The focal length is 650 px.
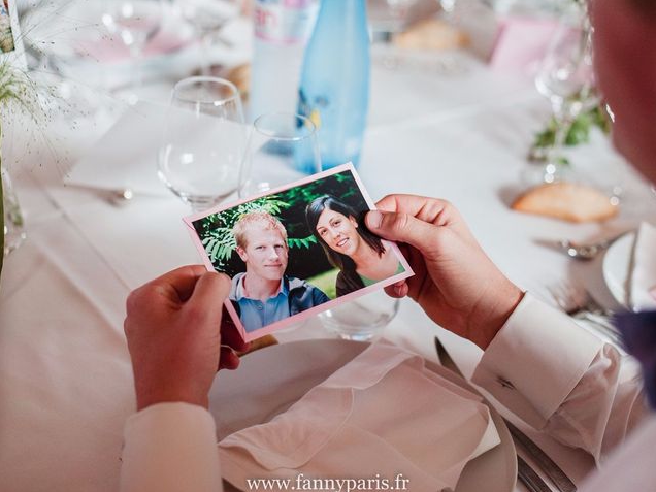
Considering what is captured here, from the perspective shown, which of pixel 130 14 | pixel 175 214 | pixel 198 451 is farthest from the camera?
pixel 130 14

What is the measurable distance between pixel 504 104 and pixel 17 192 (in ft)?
3.66

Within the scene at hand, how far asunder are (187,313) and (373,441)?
0.24 metres

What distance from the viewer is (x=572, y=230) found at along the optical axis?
1189mm

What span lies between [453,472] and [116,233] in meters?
0.66

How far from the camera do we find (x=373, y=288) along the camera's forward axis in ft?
2.55

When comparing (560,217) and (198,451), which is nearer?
(198,451)

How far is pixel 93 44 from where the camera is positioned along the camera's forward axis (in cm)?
141

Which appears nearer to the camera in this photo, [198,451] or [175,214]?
[198,451]

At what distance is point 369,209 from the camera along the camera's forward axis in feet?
2.61

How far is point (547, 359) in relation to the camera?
2.62 ft

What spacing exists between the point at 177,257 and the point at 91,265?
5.1 inches

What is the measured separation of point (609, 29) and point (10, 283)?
0.82 m

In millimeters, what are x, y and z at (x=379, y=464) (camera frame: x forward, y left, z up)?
(661, -52, -224)

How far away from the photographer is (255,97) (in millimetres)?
1354

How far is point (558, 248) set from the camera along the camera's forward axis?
3.72ft

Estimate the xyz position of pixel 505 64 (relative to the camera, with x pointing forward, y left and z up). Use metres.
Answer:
(1.73, -0.48, 0.49)

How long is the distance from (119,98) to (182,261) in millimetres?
515

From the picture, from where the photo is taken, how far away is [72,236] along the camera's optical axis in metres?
1.02

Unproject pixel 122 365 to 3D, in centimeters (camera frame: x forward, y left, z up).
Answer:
(81, 26, -15)

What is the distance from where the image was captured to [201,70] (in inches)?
58.6

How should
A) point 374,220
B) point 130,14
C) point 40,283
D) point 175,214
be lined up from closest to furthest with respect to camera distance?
point 374,220
point 40,283
point 175,214
point 130,14

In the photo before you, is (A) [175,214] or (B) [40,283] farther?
(A) [175,214]
